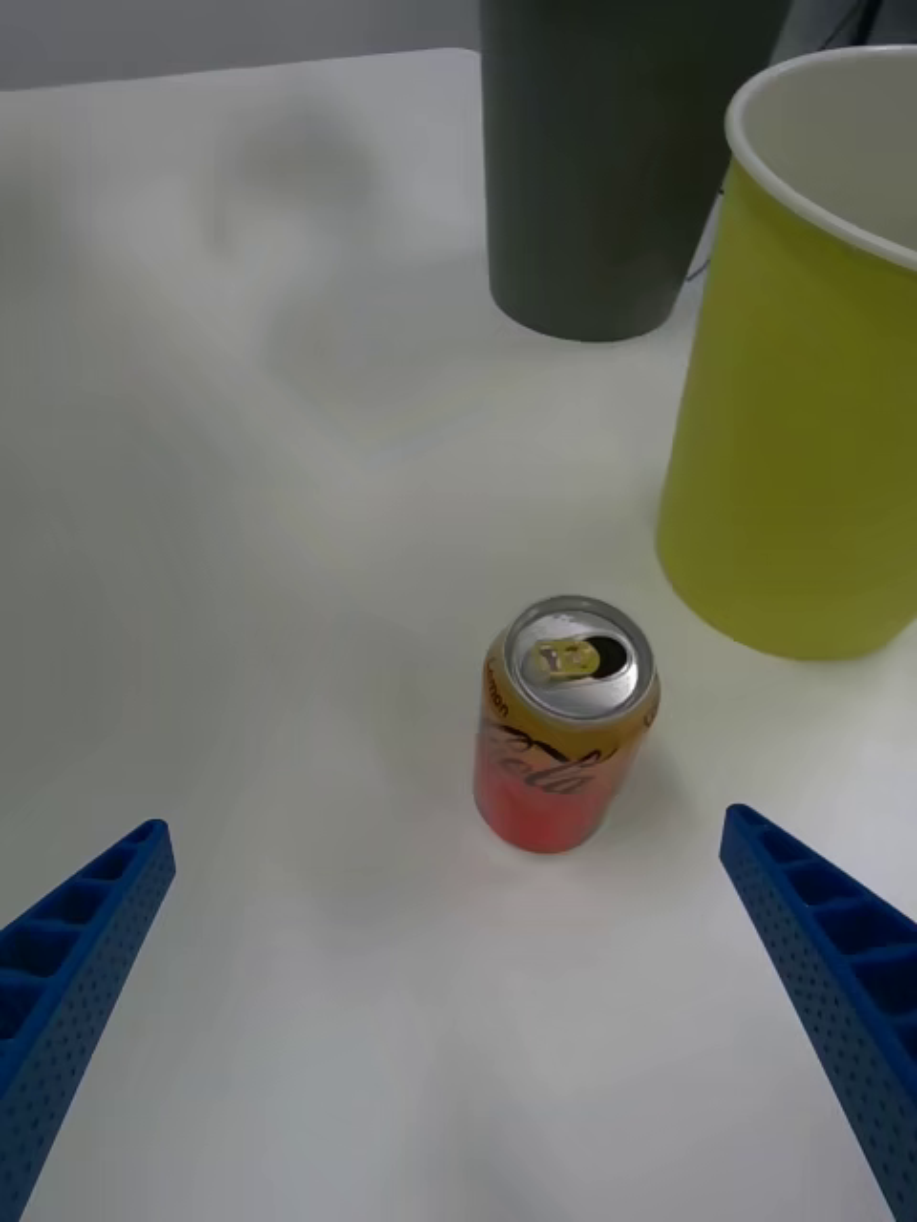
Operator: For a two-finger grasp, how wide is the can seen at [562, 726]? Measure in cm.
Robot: Around 6 cm, I'd say.
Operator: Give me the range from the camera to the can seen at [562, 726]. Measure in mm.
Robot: 257 mm or so.
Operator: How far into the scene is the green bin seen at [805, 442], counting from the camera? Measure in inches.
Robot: Roughly 12 in from the viewpoint.
